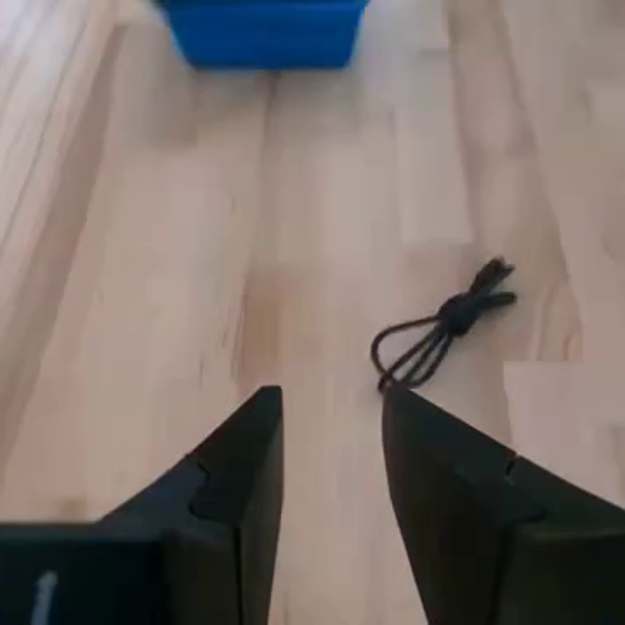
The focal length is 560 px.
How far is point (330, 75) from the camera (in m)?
0.426
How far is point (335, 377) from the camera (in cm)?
29.9
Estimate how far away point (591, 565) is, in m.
0.045
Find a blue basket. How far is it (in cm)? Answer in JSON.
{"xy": [268, 33], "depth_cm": 40.0}
